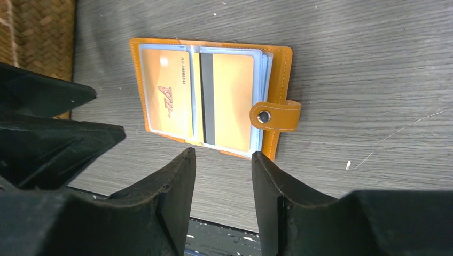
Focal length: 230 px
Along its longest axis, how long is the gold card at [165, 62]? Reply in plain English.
The object referred to as the gold card at [165, 62] is roughly 8.7 cm long.
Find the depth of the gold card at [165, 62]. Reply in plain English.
In this image, the depth of the gold card at [165, 62] is roughly 21.6 cm.
